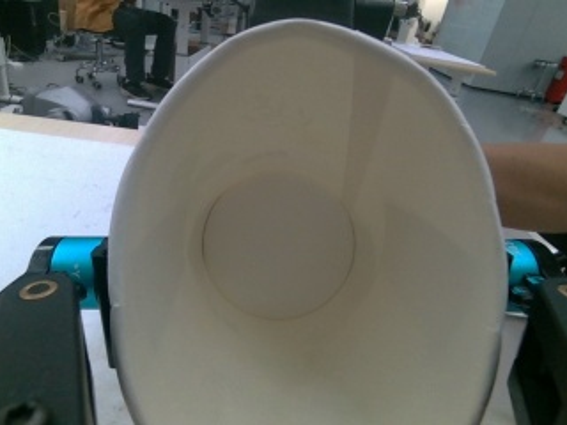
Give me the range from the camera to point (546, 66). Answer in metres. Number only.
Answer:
5.19
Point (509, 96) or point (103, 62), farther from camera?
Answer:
point (509, 96)
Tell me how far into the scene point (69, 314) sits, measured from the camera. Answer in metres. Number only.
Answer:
0.06
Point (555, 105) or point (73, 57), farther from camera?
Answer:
point (555, 105)
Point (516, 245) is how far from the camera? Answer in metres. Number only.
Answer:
0.09
